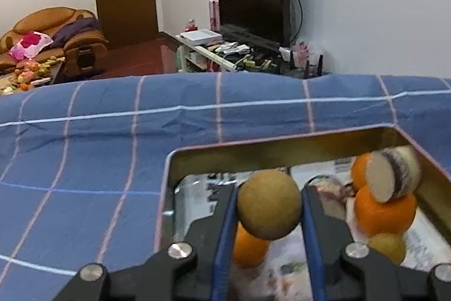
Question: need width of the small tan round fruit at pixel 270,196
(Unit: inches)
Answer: Around 0.9 in, I'd say.

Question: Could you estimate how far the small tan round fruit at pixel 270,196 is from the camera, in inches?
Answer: Close to 4.1 in.

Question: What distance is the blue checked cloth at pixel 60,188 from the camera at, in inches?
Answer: Around 9.4 in.

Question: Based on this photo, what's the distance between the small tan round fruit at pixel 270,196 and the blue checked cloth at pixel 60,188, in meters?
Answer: Straight line: 0.253 m.

